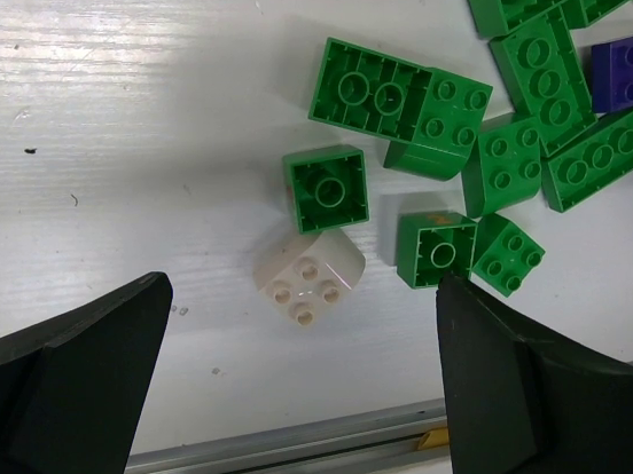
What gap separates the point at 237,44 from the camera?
0.598ft

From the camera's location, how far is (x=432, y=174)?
215mm

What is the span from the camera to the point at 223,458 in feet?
0.833

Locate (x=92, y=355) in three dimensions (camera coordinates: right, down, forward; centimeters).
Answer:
(-5.0, 2.6, 9.8)

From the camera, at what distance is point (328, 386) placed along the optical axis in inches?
9.94

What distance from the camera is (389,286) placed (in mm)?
240

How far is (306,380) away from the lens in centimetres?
24.7

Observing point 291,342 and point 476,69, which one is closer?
point 476,69

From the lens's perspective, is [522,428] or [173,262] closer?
[522,428]

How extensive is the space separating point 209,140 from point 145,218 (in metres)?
0.045

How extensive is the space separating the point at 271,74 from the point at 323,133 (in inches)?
1.35

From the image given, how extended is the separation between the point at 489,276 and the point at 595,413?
0.597ft

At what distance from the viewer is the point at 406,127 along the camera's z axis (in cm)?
19.3

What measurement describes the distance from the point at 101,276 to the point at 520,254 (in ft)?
0.668

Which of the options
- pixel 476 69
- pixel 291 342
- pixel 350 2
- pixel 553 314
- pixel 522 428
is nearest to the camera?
pixel 522 428

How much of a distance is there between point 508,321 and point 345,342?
154 millimetres

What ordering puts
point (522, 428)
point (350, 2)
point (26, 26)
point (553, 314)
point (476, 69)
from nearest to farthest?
point (522, 428) → point (26, 26) → point (350, 2) → point (476, 69) → point (553, 314)

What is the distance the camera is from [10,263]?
0.616ft

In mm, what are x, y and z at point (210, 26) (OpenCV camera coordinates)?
(-42, -84, 178)

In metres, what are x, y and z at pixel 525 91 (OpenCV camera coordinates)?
(0.099, -0.069, 0.213)

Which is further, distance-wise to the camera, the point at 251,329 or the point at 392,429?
the point at 392,429

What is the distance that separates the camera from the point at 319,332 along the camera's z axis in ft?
0.783

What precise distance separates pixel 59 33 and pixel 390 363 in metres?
0.224
